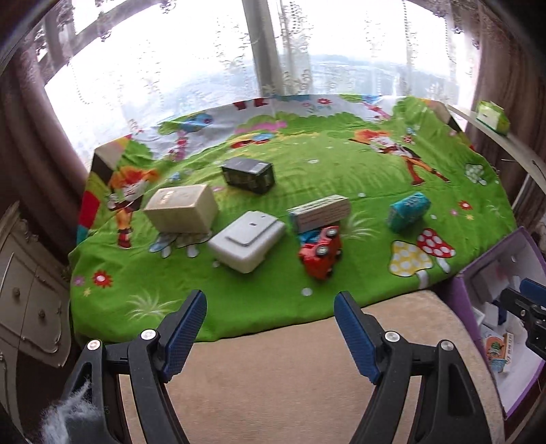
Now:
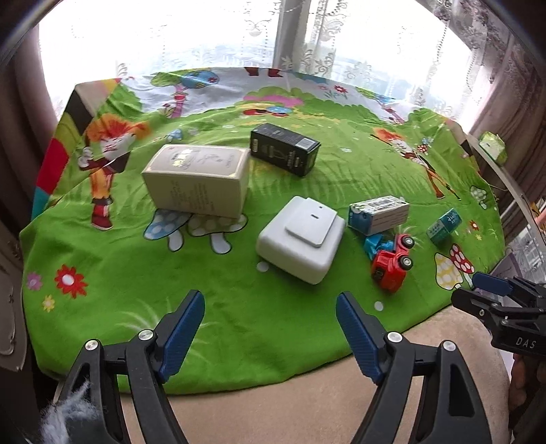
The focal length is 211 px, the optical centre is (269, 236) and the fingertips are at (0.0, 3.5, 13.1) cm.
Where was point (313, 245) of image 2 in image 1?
[243, 245]
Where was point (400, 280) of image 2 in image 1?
[321, 267]
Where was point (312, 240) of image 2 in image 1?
[242, 241]
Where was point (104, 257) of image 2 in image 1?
[125, 265]
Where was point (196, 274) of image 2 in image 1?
[175, 271]
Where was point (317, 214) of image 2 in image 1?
[256, 222]
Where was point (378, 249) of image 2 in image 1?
[306, 242]
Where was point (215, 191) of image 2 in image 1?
[185, 217]
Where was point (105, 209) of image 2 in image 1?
[126, 236]
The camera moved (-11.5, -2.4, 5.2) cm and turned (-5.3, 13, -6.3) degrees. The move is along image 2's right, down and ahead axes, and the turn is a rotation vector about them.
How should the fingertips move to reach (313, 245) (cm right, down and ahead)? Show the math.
Same point in image 1: (243, 245)
Lens distortion: small
Without the rotation = (243, 245) rotated by (5.3, -13, 6.3) degrees = (192, 220)
Parallax in x = 192 - 313 = -121 px
Pixels from centre = 192 - 269 = -77 px
Depth = (focal length × move right - pixels from centre × move ahead) / parallax = (211 × (-11.5) - (-77) × 5.2) / (-121) = (-2426.5 - (-400.4)) / (-121) = -2026.1 / (-121) = 16.7 cm
Right of the camera = (x - centre x) × depth / focal length = (313 - 269) × 16.7 / 211 = 3.5 cm
Down from the camera = (y - centre y) × depth / focal length = (245 - 236) × 16.7 / 211 = 0.7 cm
Offset = (right, down, depth) - fingertips = (3.5, 0.7, 16.7) - (0.0, 3.5, 13.1) = (3.5, -2.8, 3.6) cm
Between the fingers? no
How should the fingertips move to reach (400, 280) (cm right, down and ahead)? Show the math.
Same point in image 1: (321, 267)
Lens distortion: too large to triangulate
Estimated depth ≈ 15.4 cm
Right of the camera ≈ 11.4 cm
Down from the camera ≈ 3.8 cm
Offset = (right, down, depth) - fingertips = (11.4, 3.8, 15.4) - (0.0, 3.5, 13.1) = (11.4, 0.3, 2.3) cm
Between the fingers? no
